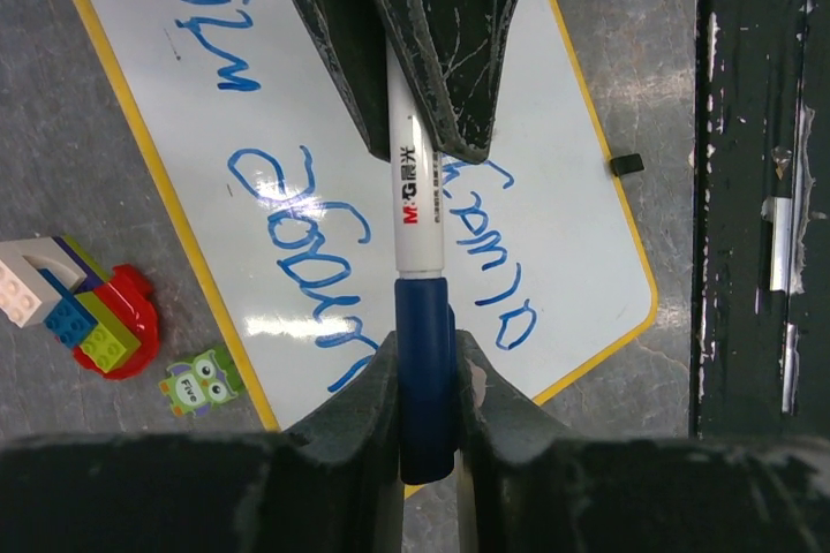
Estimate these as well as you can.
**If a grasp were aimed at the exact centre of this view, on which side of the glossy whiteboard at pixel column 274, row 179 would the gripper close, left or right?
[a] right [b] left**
a

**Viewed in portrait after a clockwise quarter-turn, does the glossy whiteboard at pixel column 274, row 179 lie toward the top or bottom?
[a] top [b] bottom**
a

